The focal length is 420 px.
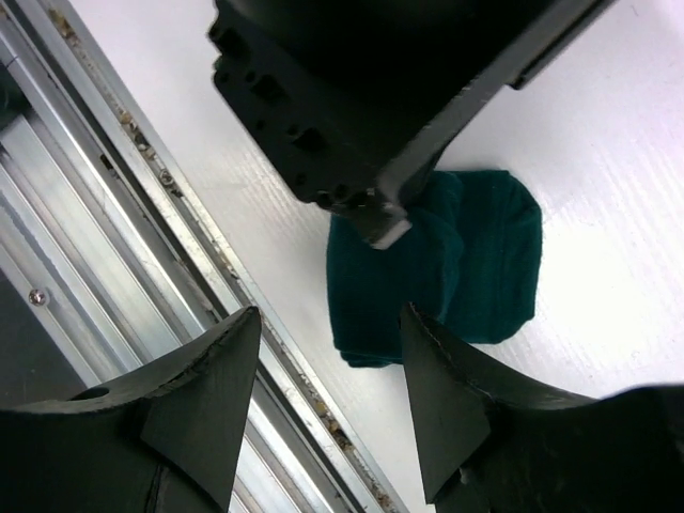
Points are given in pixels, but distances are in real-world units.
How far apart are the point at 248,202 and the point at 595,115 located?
0.548 ft

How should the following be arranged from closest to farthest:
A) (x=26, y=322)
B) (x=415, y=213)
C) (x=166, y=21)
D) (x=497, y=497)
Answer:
(x=497, y=497) → (x=415, y=213) → (x=166, y=21) → (x=26, y=322)

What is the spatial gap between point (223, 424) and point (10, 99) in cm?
22.5

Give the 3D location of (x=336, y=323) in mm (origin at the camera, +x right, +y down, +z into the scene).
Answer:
(-4, 28, 186)

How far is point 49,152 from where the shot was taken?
0.226m

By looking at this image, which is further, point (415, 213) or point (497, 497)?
point (415, 213)

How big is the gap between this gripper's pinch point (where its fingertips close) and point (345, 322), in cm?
3.6

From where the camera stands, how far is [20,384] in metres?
0.258

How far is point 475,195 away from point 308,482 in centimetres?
18.3

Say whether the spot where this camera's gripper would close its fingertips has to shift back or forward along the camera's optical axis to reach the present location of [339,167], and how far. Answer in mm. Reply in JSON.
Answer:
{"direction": "back", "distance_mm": 59}

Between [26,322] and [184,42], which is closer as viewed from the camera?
[184,42]

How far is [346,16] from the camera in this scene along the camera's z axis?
0.228 feet

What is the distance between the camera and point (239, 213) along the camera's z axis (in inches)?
8.55

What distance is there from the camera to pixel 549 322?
205 mm

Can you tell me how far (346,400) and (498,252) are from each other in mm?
111

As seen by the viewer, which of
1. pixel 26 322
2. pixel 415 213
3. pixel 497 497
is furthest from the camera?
pixel 26 322

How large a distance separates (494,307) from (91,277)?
21.6 centimetres

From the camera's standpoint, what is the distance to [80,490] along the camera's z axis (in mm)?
55

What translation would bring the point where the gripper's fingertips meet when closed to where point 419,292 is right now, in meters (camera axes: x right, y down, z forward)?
(0.036, -0.006, 0.023)

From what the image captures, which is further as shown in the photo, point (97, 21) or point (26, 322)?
point (26, 322)

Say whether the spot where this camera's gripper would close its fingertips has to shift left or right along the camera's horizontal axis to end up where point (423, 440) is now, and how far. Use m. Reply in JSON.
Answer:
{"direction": "right", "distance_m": 0.026}

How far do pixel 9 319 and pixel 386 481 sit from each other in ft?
0.784

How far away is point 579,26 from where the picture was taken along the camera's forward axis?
86 mm

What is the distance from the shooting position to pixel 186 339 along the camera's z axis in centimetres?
23.7

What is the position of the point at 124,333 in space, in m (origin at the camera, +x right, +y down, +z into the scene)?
(-0.126, 0.042, 0.240)

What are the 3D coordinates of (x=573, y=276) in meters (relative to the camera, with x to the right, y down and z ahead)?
(0.109, 0.008, 0.199)

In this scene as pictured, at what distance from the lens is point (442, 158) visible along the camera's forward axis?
0.199 m
